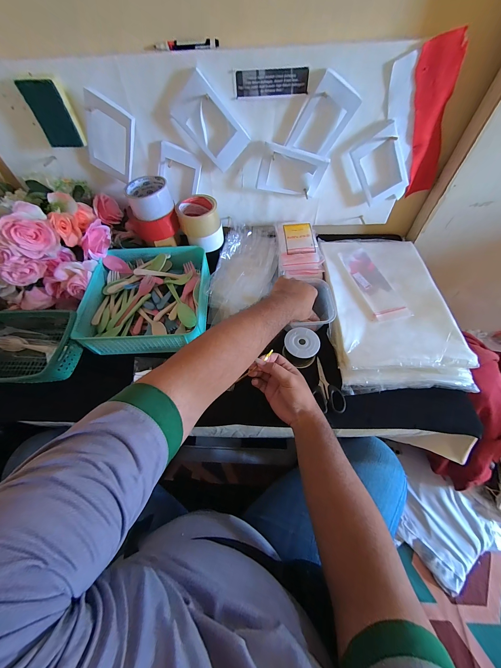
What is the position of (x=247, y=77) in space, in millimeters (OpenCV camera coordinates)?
(-6, -462, 440)

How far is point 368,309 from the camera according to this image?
521 mm

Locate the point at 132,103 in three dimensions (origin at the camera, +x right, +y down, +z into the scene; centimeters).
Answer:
(-23.2, -45.2, 48.1)

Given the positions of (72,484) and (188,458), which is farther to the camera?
(188,458)

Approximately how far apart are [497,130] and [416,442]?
65.0 centimetres

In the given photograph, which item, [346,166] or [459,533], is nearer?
[346,166]

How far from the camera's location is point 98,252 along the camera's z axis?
1.797ft

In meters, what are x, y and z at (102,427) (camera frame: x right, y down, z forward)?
(-0.133, 0.084, 0.220)

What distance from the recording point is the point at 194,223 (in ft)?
1.810

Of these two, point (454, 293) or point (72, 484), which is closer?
point (72, 484)

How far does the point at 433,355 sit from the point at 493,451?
47.9 centimetres

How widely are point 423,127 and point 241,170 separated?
1.230 feet

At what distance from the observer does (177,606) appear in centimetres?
21.9

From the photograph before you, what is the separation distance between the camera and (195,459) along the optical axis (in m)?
0.879

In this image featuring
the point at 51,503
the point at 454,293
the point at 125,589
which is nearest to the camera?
the point at 51,503

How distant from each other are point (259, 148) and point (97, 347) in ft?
1.761

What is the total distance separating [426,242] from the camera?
67.4cm

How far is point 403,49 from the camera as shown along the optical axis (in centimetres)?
41.0

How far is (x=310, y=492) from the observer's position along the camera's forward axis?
352mm

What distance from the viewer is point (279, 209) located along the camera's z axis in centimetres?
63.6

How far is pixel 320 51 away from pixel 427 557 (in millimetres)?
1265

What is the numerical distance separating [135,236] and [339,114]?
501 mm

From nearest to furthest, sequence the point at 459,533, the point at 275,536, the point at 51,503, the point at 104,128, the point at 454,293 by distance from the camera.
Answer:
the point at 51,503 < the point at 275,536 < the point at 104,128 < the point at 459,533 < the point at 454,293
